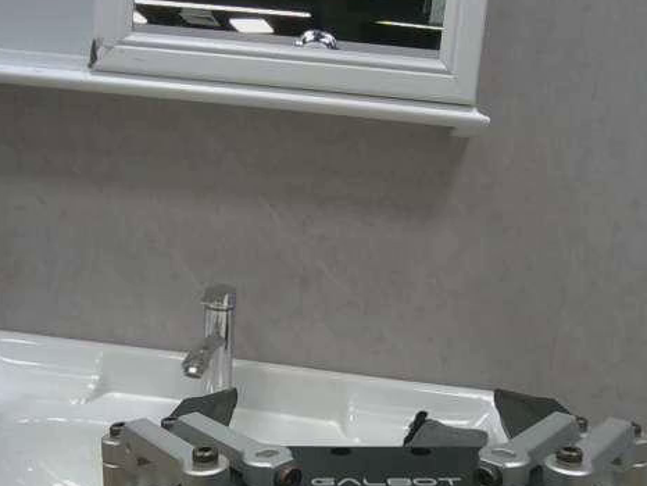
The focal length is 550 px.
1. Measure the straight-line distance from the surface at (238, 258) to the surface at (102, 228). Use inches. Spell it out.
Nine inches.
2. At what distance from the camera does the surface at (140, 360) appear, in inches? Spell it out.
Thirty-two inches.
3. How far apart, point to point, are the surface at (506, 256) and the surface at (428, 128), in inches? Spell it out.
Nine inches.
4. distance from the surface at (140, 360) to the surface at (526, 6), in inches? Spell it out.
Thirty inches.
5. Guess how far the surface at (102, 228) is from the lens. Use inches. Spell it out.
Thirty-three inches.
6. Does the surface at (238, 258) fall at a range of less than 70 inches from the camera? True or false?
True.
